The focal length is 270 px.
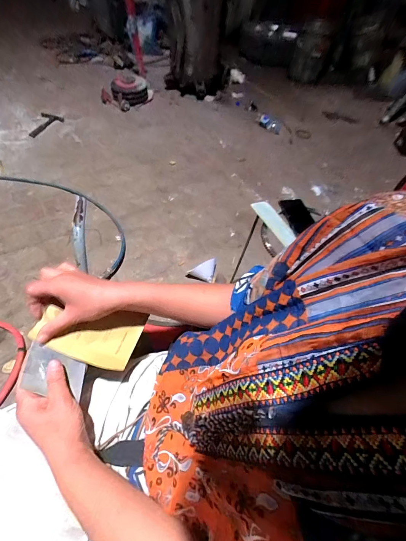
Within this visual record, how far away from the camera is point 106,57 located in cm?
217.5

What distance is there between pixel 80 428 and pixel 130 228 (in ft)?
3.222

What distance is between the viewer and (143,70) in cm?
201.6

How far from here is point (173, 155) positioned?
151.1cm

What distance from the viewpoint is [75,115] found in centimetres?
174.0

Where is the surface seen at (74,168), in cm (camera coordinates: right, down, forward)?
(-66.0, -52.4, 139.5)

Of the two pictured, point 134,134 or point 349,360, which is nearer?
point 349,360

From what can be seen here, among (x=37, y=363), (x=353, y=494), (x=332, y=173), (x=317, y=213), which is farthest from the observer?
(x=332, y=173)

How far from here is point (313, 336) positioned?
228 mm

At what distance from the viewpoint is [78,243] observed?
1.559 ft

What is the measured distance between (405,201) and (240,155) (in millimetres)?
1439

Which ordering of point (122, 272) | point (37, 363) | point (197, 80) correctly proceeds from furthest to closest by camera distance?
point (197, 80) → point (122, 272) → point (37, 363)

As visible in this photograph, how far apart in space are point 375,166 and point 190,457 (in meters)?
1.750

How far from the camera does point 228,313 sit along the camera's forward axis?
433 mm

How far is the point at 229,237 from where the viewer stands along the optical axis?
123.9cm

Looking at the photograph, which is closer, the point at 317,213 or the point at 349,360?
the point at 349,360

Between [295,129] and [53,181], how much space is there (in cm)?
145.6

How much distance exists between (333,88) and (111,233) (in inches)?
78.18

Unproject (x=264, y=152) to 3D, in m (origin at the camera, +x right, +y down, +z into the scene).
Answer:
(0.350, -0.673, 1.551)

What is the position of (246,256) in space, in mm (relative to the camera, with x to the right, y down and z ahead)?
(188, -62, 1173)

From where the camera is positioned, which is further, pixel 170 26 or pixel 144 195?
pixel 170 26

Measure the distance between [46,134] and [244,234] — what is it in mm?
1335

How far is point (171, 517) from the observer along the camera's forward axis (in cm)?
30.4
